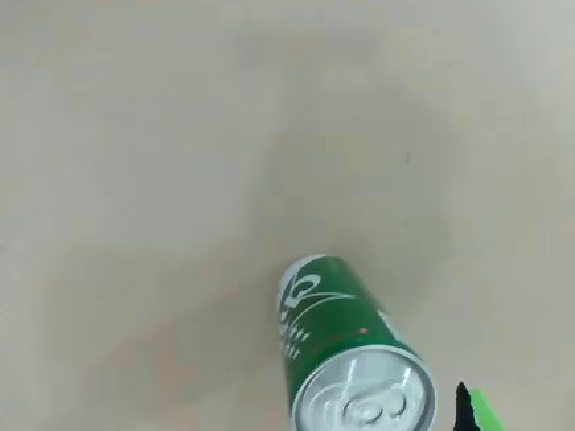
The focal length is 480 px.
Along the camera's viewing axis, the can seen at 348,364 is 6 inches out.
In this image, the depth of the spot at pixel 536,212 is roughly 12 inches.
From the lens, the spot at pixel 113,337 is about 11 inches away.
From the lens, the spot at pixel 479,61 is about 11 inches away.
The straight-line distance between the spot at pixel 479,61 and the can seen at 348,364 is 9 inches.
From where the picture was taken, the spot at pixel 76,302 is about 10 inches away.
